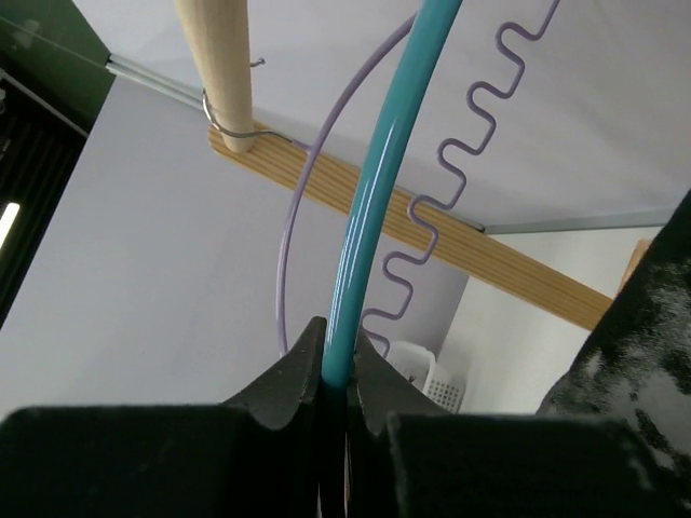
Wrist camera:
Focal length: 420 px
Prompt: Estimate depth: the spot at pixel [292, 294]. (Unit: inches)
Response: 40.4 in.

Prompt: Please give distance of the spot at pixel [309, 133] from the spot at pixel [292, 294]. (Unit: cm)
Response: About 37.6 cm apart.

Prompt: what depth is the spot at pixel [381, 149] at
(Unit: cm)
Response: Looks like 8.0 cm.

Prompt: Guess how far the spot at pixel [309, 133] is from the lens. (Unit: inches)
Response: Somewhere near 36.1 in.

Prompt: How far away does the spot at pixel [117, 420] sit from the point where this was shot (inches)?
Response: Around 1.3 in.

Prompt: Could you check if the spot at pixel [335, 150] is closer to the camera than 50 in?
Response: Yes.

